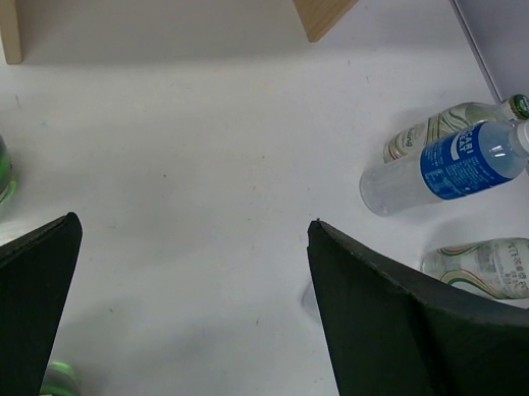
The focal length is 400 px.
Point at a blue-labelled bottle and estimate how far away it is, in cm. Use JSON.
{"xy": [480, 157], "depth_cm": 36.8}
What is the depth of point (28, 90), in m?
0.397
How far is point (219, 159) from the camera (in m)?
0.451
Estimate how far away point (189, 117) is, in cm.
45.2
